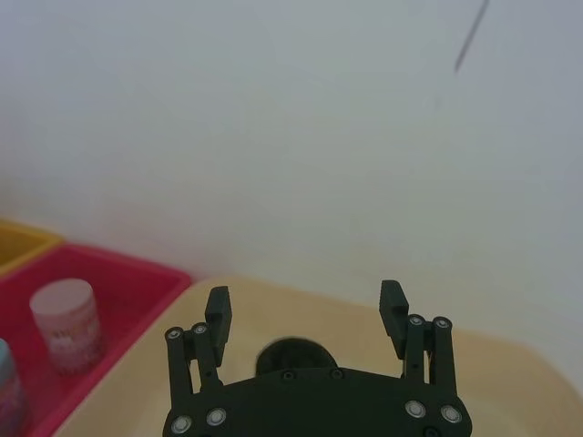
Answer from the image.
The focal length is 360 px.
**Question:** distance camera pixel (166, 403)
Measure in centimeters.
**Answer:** about 32.8 centimeters

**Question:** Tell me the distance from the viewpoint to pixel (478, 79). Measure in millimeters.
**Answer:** about 262 millimeters

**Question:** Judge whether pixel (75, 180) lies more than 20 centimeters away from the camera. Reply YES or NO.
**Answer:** YES

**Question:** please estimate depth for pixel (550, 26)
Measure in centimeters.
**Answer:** about 24.0 centimeters

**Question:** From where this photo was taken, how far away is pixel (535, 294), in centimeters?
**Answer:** about 31.6 centimeters

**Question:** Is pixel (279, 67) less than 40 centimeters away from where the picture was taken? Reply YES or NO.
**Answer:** YES

